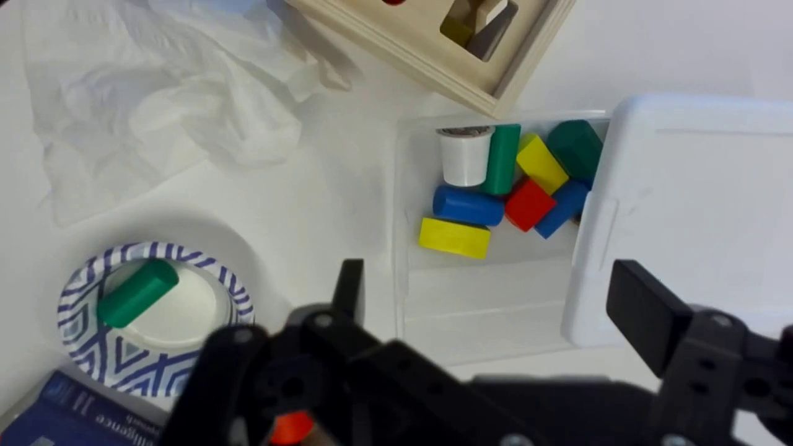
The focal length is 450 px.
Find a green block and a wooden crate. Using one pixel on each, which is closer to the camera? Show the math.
Green block: at (497, 186), depth ≈ 40.2 cm
Wooden crate: at (394, 30), depth ≈ 24.2 cm
Comparison: 24.2 < 40.2
Closer to the camera: wooden crate
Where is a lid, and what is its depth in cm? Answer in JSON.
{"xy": [689, 208], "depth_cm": 34.0}
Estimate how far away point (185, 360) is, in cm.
42.0
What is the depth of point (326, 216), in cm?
40.9
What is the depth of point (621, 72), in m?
0.419
